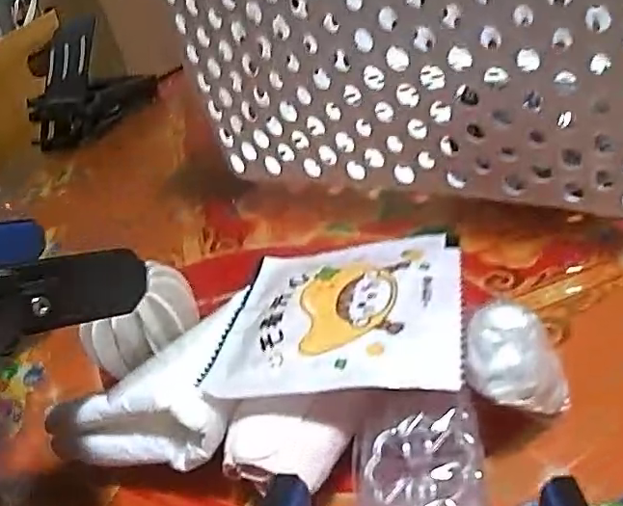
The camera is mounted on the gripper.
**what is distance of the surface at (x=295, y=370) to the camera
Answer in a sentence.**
The surface at (x=295, y=370) has a depth from the camera of 151 millimeters.

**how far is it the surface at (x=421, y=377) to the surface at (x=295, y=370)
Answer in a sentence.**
The surface at (x=421, y=377) and the surface at (x=295, y=370) sit about 34 millimeters from each other.

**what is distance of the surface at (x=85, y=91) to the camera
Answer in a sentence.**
Relative to the camera, the surface at (x=85, y=91) sits at a depth of 482 millimeters.

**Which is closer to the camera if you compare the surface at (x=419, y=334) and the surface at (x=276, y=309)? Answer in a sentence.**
Comparing how far the surface at (x=419, y=334) and the surface at (x=276, y=309) are from the camera, the nearer is the surface at (x=419, y=334).

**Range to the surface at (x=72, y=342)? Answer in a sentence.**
Measured from the camera, the surface at (x=72, y=342) is 254 millimeters away.

